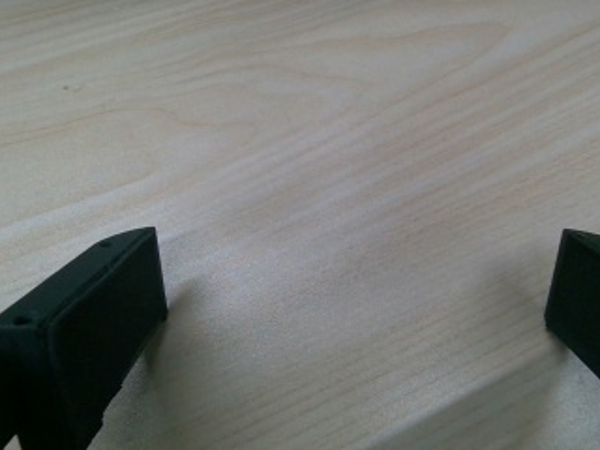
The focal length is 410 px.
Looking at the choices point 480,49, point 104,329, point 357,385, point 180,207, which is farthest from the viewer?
point 480,49

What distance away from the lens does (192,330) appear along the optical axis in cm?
9.8

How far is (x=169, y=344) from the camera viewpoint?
9.7 cm

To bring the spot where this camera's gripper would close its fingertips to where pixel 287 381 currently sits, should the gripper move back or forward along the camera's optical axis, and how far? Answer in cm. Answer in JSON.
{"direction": "back", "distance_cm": 2.1}

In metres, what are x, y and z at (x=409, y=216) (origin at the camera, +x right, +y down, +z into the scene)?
(0.030, -0.002, 0.108)

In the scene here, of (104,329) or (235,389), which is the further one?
(235,389)

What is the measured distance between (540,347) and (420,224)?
0.133 ft

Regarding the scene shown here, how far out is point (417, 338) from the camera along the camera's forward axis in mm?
94

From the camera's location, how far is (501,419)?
0.09m

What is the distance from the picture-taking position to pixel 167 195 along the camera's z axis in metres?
0.11

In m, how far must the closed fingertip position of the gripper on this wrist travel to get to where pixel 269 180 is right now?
0.03

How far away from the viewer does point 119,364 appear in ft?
0.24

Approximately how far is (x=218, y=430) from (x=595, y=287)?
8.0cm

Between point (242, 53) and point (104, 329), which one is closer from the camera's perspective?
point (104, 329)

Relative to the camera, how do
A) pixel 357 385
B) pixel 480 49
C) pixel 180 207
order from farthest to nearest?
pixel 480 49 > pixel 180 207 > pixel 357 385

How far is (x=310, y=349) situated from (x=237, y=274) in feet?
0.09

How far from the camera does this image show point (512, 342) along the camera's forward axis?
0.09 meters

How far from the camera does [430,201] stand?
11.0 centimetres

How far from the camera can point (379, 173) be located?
114mm

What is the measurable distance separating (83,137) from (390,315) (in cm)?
10.3

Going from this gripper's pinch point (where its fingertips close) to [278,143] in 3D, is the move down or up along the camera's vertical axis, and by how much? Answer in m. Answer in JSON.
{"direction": "up", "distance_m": 0.032}

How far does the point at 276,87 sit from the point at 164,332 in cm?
8.0

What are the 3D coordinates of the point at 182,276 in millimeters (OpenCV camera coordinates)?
(-29, 13, 104)

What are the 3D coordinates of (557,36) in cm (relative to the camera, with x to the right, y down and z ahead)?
(8.9, -6.5, 13.6)

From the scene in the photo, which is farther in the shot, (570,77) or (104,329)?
(570,77)

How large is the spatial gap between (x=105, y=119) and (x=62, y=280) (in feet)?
0.25

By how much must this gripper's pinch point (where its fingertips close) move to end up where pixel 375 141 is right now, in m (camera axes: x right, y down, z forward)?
(0.008, -0.032, 0.006)
